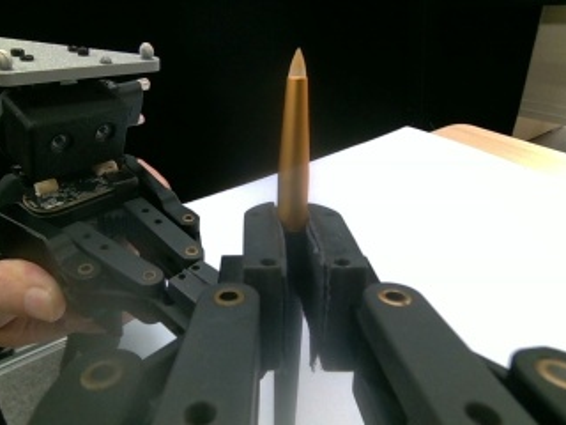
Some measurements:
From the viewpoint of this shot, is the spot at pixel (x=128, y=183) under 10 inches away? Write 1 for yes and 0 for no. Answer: 1
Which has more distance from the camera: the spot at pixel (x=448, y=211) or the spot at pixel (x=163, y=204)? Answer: The spot at pixel (x=448, y=211)
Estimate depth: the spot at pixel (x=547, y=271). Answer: 12.5 inches
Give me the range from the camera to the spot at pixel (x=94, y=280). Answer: 5.1 inches
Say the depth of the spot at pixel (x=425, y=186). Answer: 17.8 inches
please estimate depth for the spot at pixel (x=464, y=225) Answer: 15.0 inches
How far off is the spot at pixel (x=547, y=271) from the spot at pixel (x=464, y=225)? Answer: 3.2 inches
